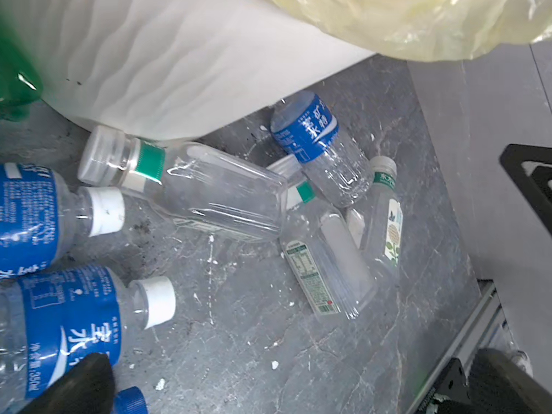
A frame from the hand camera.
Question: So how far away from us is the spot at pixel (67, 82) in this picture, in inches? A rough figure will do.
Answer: 9

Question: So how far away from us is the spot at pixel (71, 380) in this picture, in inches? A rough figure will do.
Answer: 3

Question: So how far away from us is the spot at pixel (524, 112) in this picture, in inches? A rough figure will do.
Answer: 23

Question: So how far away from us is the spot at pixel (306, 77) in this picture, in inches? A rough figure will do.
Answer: 8

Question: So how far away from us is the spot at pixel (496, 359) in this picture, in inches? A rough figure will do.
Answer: 3

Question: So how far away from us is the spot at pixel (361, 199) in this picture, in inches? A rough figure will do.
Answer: 17

